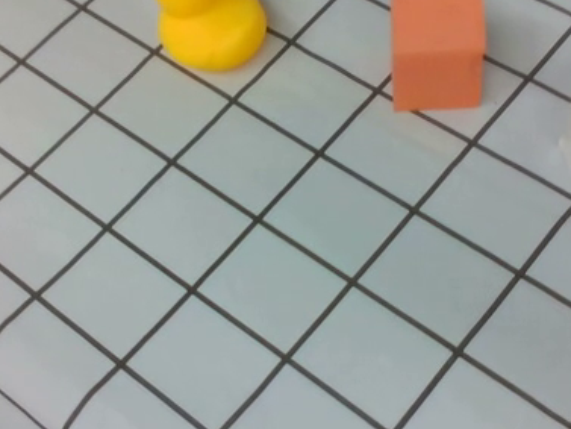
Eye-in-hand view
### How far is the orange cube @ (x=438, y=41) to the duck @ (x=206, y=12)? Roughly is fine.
Roughly 103 millimetres

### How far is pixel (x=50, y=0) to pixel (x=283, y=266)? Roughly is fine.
Roughly 188 millimetres

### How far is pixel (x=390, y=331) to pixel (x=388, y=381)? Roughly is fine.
Roughly 20 millimetres

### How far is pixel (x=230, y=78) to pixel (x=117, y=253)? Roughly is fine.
Roughly 97 millimetres

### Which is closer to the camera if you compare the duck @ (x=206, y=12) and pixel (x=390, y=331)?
Pixel (x=390, y=331)

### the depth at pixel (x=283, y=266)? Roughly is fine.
Roughly 358 millimetres

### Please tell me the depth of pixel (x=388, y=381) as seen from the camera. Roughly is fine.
Roughly 328 millimetres

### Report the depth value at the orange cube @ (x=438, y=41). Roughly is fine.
Roughly 360 millimetres

